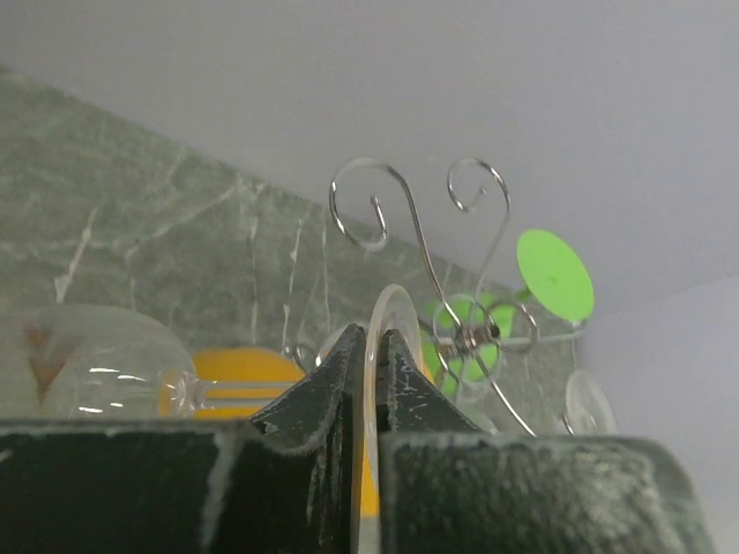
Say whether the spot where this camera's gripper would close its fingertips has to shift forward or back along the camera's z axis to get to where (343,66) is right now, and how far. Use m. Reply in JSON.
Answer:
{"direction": "forward", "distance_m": 0.348}

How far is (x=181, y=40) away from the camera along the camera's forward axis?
485 mm

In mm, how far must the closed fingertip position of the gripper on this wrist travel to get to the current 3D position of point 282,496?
102

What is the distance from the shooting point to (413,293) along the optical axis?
0.740m

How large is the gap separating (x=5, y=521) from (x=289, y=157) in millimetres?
615

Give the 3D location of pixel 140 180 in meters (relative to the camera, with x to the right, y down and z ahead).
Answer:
(-0.248, -0.105, 0.554)

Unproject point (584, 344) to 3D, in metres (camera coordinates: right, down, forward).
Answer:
(0.441, 0.138, 0.992)

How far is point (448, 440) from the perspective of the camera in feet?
0.111

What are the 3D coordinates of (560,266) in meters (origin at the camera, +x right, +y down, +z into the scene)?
(0.141, -0.008, 0.360)

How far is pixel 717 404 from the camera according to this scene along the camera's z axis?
2.481ft

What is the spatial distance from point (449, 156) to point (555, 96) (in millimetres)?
141

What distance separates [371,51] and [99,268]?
13.29 inches

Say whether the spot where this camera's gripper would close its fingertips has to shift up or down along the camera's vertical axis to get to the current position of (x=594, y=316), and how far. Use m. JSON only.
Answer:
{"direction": "down", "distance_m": 0.062}

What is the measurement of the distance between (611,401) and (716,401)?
0.183m

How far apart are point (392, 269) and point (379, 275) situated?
0.028 meters

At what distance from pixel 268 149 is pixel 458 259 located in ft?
1.172

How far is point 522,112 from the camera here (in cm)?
53.1

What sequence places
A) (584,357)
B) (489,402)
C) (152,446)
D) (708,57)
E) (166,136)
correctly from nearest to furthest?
(152,446) < (708,57) < (166,136) < (489,402) < (584,357)

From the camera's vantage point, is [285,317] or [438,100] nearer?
[438,100]

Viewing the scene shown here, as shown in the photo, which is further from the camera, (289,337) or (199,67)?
(289,337)

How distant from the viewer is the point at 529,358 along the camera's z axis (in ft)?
2.803

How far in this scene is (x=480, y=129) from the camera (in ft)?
1.832

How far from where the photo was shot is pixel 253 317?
576 millimetres

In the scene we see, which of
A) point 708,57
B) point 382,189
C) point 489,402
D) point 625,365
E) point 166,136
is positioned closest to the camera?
point 708,57

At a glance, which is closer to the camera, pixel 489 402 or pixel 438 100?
pixel 438 100

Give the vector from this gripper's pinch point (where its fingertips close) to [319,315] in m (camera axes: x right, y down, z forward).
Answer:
(-0.064, 0.030, 0.480)

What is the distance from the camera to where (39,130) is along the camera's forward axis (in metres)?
0.511
